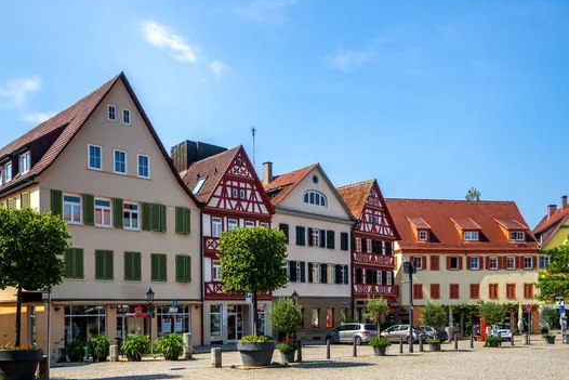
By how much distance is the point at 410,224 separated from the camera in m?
65.3

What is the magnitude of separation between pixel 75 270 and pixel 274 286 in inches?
471

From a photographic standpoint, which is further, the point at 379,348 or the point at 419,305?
the point at 419,305

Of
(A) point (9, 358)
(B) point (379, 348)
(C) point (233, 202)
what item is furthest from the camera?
(C) point (233, 202)

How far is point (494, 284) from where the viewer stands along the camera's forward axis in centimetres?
6463

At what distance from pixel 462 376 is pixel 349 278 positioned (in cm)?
3221

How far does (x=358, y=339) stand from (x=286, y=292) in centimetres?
632

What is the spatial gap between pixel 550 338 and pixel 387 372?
24.4 meters

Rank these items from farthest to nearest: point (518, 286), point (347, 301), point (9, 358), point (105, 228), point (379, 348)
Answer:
point (518, 286) > point (347, 301) > point (105, 228) > point (379, 348) > point (9, 358)

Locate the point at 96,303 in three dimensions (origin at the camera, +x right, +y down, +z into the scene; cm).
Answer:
(-939, 568, 3762)

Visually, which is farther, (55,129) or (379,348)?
(55,129)

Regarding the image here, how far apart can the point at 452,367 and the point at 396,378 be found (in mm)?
4728

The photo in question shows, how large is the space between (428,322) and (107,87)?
24997 millimetres

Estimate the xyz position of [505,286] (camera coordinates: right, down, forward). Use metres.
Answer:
(19.10, 8.31, 64.75)

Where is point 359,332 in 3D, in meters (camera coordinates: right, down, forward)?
(4.57, 8.68, 45.62)

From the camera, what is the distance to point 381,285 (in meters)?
58.2

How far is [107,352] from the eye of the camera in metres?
31.2

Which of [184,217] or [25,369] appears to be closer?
[25,369]

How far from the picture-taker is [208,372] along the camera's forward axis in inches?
969

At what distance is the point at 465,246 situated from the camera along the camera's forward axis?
64569mm

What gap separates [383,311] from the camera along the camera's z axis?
157 ft

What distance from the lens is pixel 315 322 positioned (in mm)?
51855

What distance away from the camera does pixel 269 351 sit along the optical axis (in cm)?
2634
